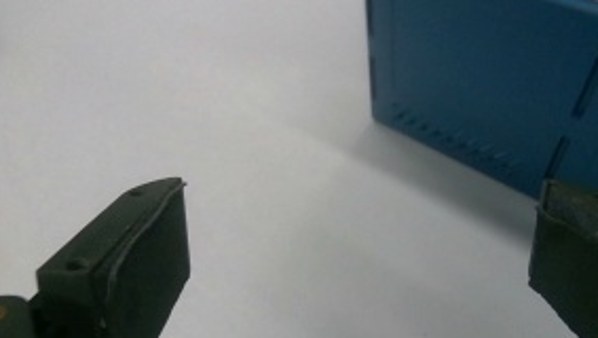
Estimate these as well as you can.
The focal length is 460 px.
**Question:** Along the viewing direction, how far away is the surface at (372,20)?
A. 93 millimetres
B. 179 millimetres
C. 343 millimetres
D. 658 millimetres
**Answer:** B

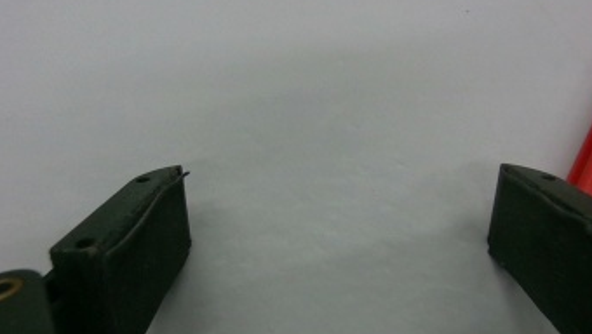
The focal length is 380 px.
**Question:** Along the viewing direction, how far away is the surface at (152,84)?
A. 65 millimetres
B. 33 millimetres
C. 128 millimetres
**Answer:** C

